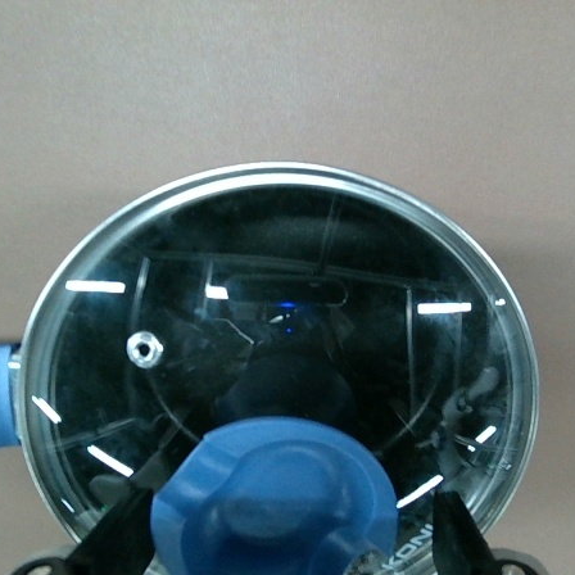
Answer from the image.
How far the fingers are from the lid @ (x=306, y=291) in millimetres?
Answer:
69 mm
